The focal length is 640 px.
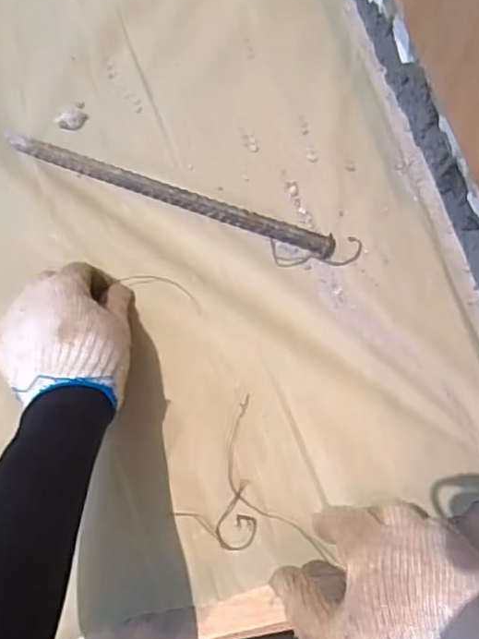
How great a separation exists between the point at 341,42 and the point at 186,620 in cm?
57.0

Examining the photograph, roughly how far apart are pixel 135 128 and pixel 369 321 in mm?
304

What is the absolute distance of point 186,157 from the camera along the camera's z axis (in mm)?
628

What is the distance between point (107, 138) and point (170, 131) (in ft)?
0.210

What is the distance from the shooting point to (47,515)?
36.6 cm

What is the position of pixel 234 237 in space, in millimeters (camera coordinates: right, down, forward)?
(-4, -77, 597)

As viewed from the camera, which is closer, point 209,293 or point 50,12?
point 209,293

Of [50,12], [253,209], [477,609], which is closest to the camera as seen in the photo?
[477,609]

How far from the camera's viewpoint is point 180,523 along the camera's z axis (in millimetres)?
499

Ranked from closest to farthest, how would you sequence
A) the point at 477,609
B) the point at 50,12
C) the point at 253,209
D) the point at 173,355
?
the point at 477,609 < the point at 173,355 < the point at 253,209 < the point at 50,12

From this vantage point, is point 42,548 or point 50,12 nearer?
point 42,548

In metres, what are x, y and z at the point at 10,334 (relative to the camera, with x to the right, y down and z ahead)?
(-0.176, 0.012, 0.488)

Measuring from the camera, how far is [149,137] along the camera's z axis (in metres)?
0.637

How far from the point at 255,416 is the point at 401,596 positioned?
214 mm

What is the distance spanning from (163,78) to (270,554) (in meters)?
0.472

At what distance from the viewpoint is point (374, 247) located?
592 millimetres

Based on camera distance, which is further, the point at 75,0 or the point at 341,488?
the point at 75,0

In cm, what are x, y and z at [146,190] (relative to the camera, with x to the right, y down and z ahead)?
(-8.9, -12.4, 60.7)

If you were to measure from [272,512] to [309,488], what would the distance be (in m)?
0.034

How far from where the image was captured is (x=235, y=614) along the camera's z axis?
18.78 inches

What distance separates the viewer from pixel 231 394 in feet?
1.755

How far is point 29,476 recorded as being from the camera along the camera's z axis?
37.8cm

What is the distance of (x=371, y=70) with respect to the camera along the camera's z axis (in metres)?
0.668
